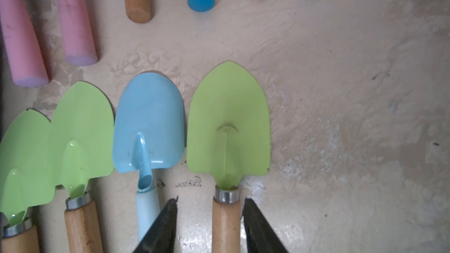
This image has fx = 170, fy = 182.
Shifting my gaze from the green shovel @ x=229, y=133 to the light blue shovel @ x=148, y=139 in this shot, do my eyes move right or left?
left

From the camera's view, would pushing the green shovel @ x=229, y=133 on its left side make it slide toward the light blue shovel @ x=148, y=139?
no

